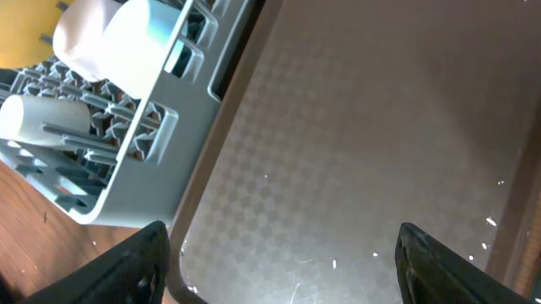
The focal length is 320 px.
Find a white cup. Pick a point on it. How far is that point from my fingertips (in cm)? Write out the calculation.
Where the fingertips would meet: at (277, 250), depth ≈ 9.5 cm
White cup: at (26, 110), depth ≈ 39.2 cm
Ahead = object depth - fingertip depth = 39.2 - 9.5 = 29.7 cm
Right of the fingertips ≈ -31.5 cm
Down from the fingertips ≈ -6.4 cm
Distance = √(ahead² + right² + down²) = √(29.7² + (-31.5)² + (-6.4)²) = 43.8 cm
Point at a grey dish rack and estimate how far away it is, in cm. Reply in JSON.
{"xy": [116, 180], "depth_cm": 29.5}
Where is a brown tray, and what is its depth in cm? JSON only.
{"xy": [396, 101], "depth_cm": 29.6}
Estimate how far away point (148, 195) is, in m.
0.331
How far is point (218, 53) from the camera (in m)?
0.356
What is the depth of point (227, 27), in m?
0.355
